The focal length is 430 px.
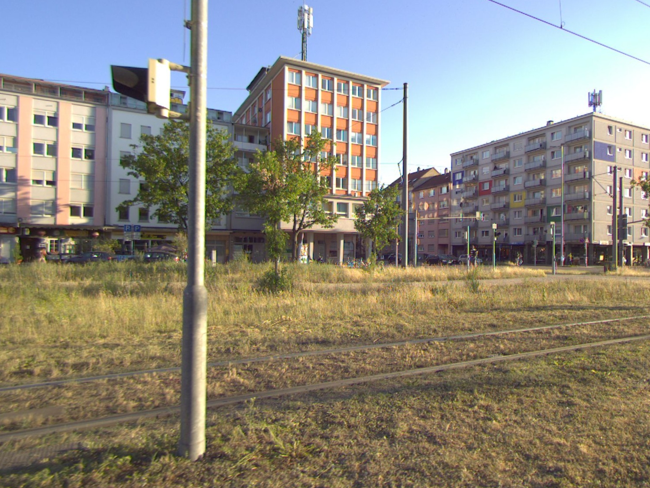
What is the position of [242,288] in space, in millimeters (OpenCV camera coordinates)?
(-2566, 1348, 13782)

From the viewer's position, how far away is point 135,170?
43090mm

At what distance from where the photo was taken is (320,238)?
2385 inches

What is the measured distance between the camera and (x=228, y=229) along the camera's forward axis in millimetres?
53622

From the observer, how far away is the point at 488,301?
12074 mm

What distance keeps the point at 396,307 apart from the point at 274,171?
686 centimetres

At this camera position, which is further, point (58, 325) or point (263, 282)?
point (263, 282)

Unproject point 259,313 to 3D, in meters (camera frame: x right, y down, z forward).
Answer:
(-1.42, 1.47, 9.71)

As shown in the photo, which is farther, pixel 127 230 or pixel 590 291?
pixel 127 230

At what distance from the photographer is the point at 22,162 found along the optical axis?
45592 mm

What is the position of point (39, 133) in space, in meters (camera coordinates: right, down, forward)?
(-28.76, -10.77, 46.26)

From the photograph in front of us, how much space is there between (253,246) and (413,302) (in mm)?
44638

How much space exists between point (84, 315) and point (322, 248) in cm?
4917

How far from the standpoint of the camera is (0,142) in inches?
1774

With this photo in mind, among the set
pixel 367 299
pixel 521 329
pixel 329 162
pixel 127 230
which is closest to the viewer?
pixel 521 329

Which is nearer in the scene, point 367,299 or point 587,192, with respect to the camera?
point 367,299

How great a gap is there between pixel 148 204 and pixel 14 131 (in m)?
13.6

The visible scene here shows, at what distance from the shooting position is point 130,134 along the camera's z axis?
162ft

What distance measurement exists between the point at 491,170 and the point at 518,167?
508 cm

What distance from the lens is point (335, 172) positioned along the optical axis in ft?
172

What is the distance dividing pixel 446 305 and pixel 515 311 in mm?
1698

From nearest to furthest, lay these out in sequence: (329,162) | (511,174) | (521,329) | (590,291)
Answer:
(521,329) → (590,291) → (329,162) → (511,174)

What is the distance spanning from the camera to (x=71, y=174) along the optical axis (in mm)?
47401
